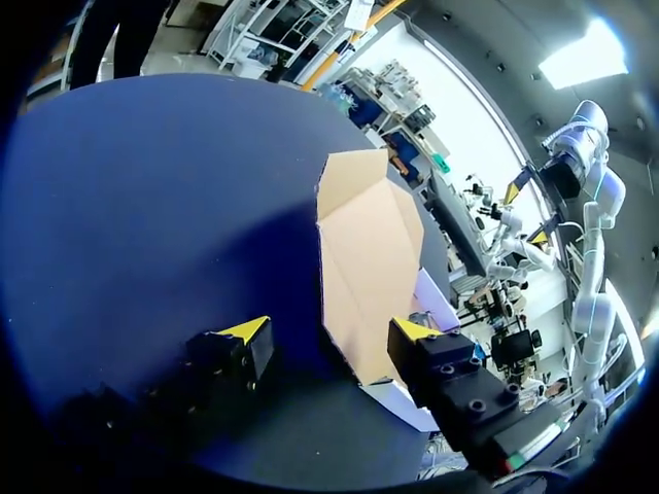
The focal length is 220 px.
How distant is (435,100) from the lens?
3.51 metres

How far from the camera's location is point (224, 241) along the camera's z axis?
0.16 metres

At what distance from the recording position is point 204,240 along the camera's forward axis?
151mm

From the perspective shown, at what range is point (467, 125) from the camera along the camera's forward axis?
11.262 feet

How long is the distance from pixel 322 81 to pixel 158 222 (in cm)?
471.1

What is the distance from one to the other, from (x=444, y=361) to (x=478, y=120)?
5.14 metres

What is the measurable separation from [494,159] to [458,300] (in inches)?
145.08

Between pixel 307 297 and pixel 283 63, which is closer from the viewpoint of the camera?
pixel 307 297

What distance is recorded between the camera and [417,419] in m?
0.16

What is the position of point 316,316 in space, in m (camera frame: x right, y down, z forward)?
(-0.013, 0.067, 0.187)

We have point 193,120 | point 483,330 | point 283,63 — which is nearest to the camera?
point 193,120

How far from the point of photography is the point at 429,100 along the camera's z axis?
356.2 centimetres

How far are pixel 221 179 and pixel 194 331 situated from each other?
0.480 feet

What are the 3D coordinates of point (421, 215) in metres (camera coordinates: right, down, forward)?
(0.270, -0.079, 0.609)

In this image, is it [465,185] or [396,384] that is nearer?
[396,384]

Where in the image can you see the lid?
(366, 246)

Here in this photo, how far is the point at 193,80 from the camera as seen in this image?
234 millimetres

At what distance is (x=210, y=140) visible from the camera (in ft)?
0.67
